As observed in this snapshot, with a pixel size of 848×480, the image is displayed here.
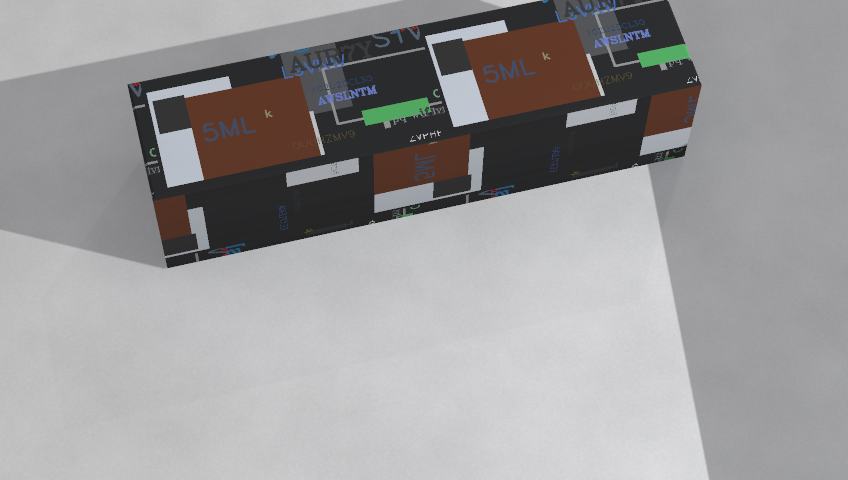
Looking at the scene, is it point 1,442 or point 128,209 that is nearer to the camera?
point 1,442

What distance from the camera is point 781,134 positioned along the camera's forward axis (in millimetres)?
646

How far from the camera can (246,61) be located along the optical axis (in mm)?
605

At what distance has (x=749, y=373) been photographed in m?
0.602

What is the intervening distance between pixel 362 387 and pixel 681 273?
0.360ft

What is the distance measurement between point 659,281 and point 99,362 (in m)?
0.179

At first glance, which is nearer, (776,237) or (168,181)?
(168,181)

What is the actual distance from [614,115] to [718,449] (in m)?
0.109

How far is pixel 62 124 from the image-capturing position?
2.114 feet

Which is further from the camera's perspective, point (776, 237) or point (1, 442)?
point (776, 237)

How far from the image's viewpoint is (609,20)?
2.017 feet

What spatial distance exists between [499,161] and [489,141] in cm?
1.4

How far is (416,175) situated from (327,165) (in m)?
0.033

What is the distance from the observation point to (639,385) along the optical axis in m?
0.599

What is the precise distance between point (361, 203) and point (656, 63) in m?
0.103

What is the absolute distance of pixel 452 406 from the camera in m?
0.595

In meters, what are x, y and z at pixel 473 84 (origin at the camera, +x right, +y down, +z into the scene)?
(0.015, -0.049, 0.602)

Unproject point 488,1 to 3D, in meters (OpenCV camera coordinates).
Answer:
(0.023, -0.083, 0.672)

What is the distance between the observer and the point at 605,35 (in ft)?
2.007

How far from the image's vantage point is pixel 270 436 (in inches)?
23.19

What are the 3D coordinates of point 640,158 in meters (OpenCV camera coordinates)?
(0.071, -0.027, 0.634)
